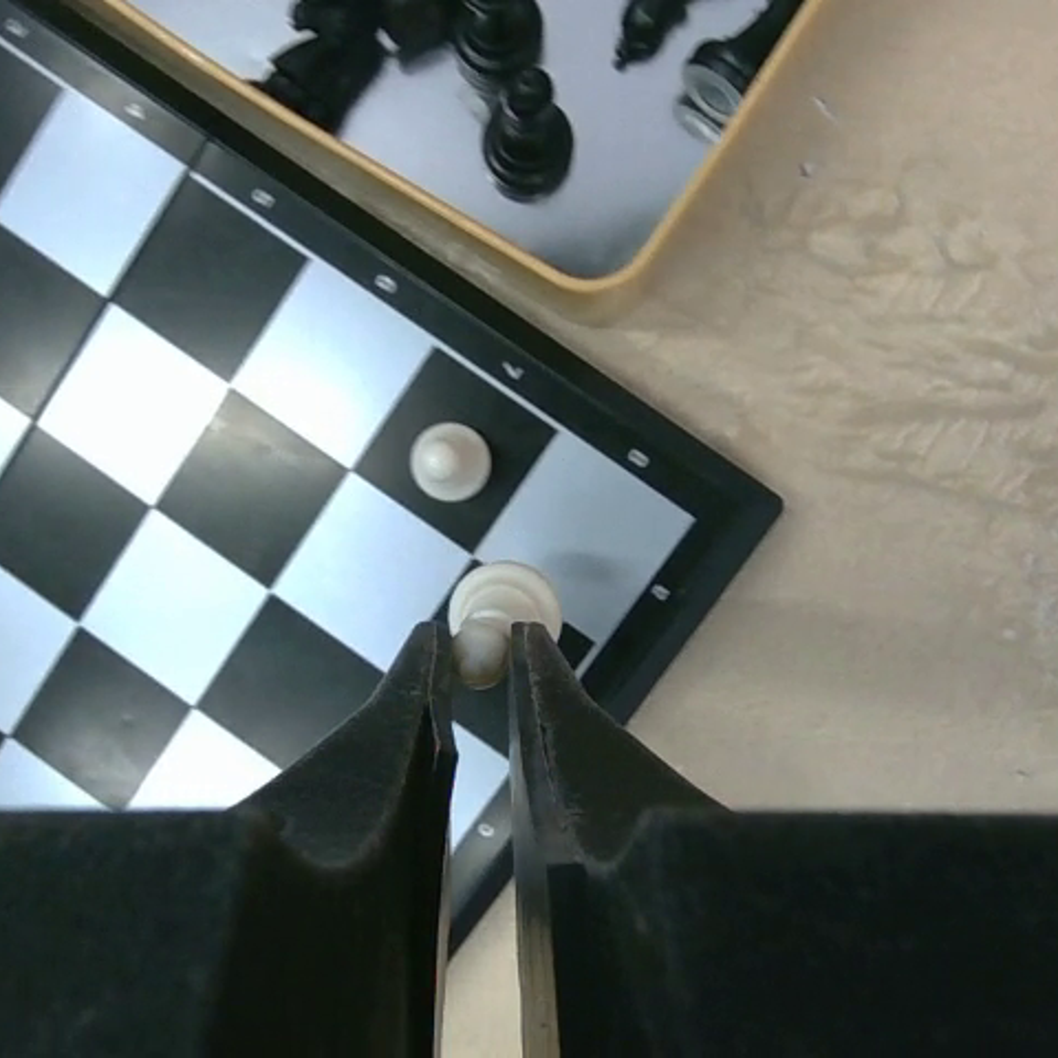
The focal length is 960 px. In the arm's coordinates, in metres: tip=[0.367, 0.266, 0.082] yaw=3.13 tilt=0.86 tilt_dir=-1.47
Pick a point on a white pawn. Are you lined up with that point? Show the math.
White pawn: pixel (450, 461)
Spot straight below the gripper: (515, 607)
Offset right in the picture ≈ -0.012 m
Offset up in the picture ≈ 0.030 m
Picture right, in the arm's axes = (cos(yaw), sin(yaw)) = (cos(3.13), sin(3.13)) = (-1.000, 0.012)
Picture up, in the arm's axes = (-sin(yaw), cos(yaw)) = (-0.012, -1.000)
Move = offset right × picture right + offset up × picture up = -0.012 × (-1.000, 0.012) + 0.030 × (-0.012, -1.000) = (0.012, -0.030) m
New position = tip + move = (0.367, 0.266) + (0.012, -0.030) = (0.379, 0.236) m
Distance to move = √(0.012² + (-0.030)²) = 0.032 m
Lined up (within 0.02 m)? 0.032 ≥ 0.02, so no
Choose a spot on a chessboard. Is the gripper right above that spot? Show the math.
Chessboard: pixel (3, 369)
Spot straight below the gripper: (515, 607)
Offset right in the picture ≈ -0.112 m
Offset up in the picture ≈ 0.052 m
Picture right, in the arm's axes = (cos(yaw), sin(yaw)) = (cos(3.13), sin(3.13)) = (-1.000, 0.012)
Picture up, in the arm's axes = (-sin(yaw), cos(yaw)) = (-0.012, -1.000)
Move = offset right × picture right + offset up × picture up = -0.112 × (-1.000, 0.012) + 0.052 × (-0.012, -1.000) = (0.111, -0.053) m
New position = tip + move = (0.367, 0.266) + (0.111, -0.053) = (0.478, 0.213) m
Distance to move = √(0.111² + (-0.053)²) = 0.123 m
Lined up (within 0.02 m)? 0.123 ≥ 0.02, so no
